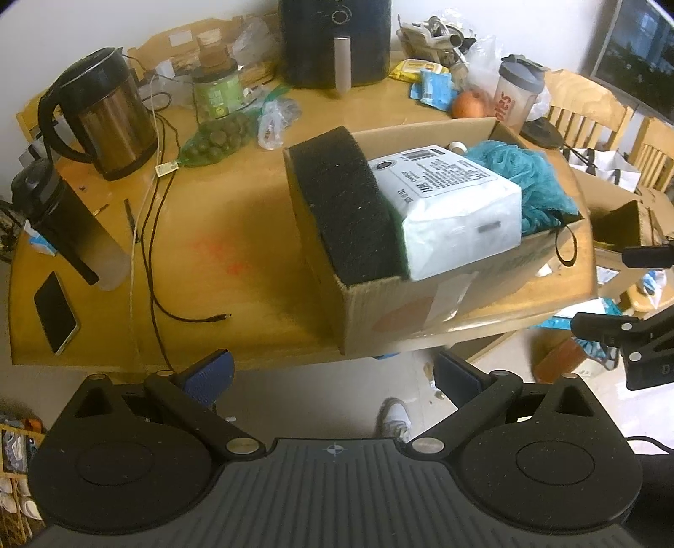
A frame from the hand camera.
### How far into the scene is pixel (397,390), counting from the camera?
1050 mm

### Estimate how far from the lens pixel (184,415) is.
71 mm

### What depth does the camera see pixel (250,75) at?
644 mm

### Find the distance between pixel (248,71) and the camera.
650 mm

